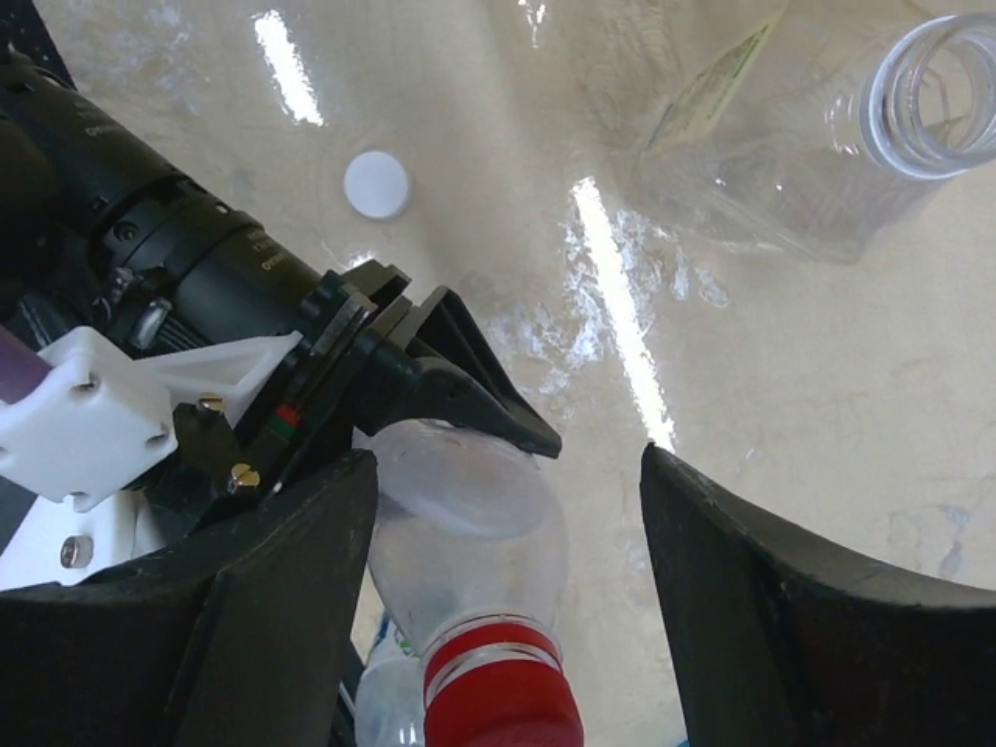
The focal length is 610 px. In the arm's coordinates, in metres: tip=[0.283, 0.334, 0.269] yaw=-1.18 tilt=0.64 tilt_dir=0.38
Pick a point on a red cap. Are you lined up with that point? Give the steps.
Red cap: pixel (514, 701)
Going straight down, the gripper lands at: (505, 380)
Offset right in the picture ≈ 0.002 m
Offset up in the picture ≈ -0.034 m
Picture right, in the arm's axes = (cos(yaw), sin(yaw)) = (cos(-1.18), sin(-1.18)) = (0.381, -0.925)
Picture up, in the arm's axes = (-sin(yaw), cos(yaw)) = (0.925, 0.381)
Move = offset right × picture right + offset up × picture up = 0.002 × (0.381, -0.925) + (-0.034) × (0.925, 0.381) = (-0.031, -0.015) m
Goal = tip + move = (0.283, 0.334) + (-0.031, -0.015) = (0.252, 0.319) m
Length of the move = √((-0.031)² + (-0.015)²) = 0.034 m
Lined up (within 0.02 m)? 0.034 ≥ 0.02, so no
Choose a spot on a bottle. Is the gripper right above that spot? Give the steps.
Bottle: pixel (469, 545)
Going straight down, the gripper lands at: (505, 380)
Offset right in the picture ≈ -0.010 m
Offset up in the picture ≈ -0.026 m
Picture right, in the arm's axes = (cos(yaw), sin(yaw)) = (cos(-1.18), sin(-1.18)) = (0.381, -0.925)
Picture up, in the arm's axes = (-sin(yaw), cos(yaw)) = (0.925, 0.381)
Move = offset right × picture right + offset up × picture up = -0.010 × (0.381, -0.925) + (-0.026) × (0.925, 0.381) = (-0.028, -0.001) m
Goal = tip + move = (0.283, 0.334) + (-0.028, -0.001) = (0.255, 0.333) m
Length of the move = √((-0.028)² + (-0.001)²) = 0.028 m
Lined up (within 0.02 m)? 0.028 ≥ 0.02, so no
